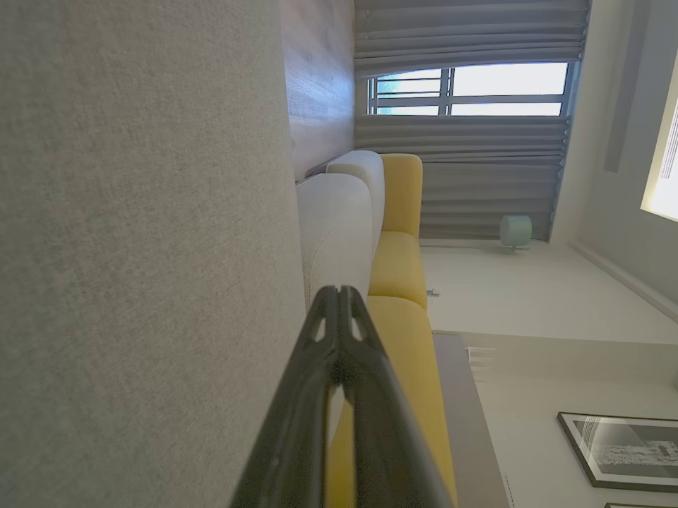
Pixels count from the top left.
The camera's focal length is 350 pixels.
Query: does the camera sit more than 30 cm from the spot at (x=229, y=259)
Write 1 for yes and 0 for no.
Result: 0
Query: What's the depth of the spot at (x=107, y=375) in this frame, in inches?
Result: 5.0 in
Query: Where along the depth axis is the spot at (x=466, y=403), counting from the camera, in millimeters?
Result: 1464 mm
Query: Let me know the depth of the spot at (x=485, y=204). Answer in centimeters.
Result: 359.1 cm
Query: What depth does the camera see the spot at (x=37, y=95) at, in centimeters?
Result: 10.1 cm
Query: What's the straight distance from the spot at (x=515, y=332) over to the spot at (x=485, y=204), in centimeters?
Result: 195.0 cm
